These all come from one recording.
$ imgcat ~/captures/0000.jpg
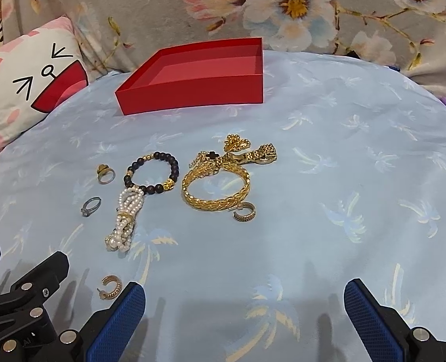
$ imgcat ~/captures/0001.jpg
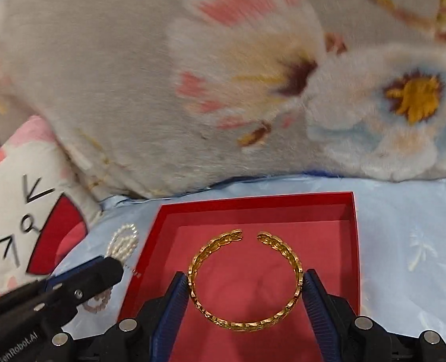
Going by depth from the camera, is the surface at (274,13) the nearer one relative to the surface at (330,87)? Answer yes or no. yes
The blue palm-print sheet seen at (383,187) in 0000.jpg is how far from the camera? 19.4 centimetres
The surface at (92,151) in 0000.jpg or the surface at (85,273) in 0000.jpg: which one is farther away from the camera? the surface at (92,151) in 0000.jpg
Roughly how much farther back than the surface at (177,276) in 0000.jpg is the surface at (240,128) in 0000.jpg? 14.7 centimetres
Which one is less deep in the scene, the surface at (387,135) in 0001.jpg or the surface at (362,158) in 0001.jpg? the surface at (387,135) in 0001.jpg
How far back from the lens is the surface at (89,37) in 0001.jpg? 23.0 centimetres
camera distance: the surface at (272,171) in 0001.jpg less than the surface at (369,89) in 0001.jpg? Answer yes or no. no
